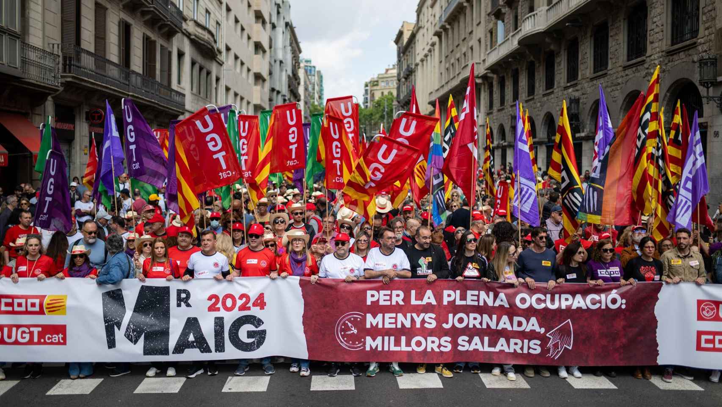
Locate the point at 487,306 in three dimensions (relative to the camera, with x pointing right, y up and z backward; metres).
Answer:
(1.42, -1.15, -6.96)

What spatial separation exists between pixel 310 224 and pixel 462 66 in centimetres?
3945

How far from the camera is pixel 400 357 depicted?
6.95 meters

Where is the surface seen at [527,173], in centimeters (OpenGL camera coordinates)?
(252, 46, -939)

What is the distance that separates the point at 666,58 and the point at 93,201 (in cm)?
1661

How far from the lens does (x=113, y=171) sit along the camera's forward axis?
9.72 meters

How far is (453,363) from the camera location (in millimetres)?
7059

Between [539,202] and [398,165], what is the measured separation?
6.41 meters

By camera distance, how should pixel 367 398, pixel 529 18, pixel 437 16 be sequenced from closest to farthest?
pixel 367 398 < pixel 529 18 < pixel 437 16

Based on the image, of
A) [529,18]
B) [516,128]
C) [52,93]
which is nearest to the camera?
[516,128]

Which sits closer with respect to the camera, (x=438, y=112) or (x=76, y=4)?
(x=438, y=112)

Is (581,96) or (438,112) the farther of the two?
(581,96)

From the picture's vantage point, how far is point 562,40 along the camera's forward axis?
94.1 ft

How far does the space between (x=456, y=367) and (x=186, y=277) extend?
3212 mm

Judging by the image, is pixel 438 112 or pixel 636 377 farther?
pixel 438 112

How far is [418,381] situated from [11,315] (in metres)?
4.53

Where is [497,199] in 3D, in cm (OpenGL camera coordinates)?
(262, 8, -1185)

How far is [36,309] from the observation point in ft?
22.5

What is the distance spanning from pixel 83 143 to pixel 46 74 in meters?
4.13

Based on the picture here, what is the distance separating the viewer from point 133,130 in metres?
10.0

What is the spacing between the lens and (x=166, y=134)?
15.6 metres

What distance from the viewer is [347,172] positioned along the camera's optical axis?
9906 millimetres

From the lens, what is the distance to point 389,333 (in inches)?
275
